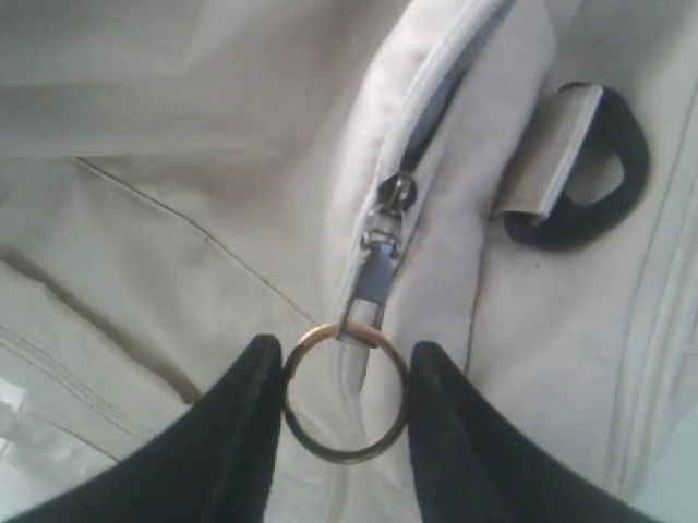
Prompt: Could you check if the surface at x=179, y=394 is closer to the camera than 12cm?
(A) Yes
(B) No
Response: B

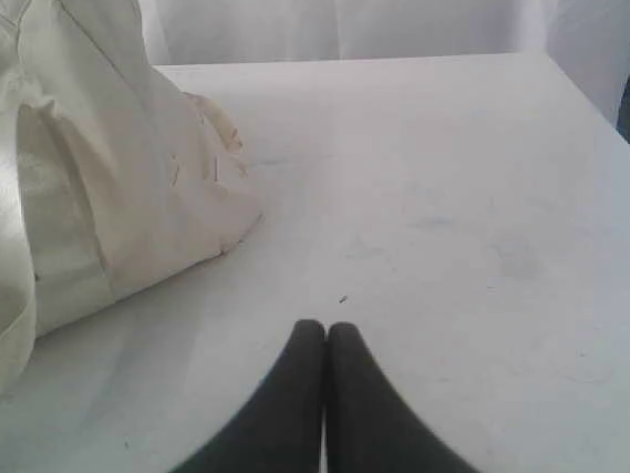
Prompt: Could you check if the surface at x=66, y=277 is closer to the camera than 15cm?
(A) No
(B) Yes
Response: A

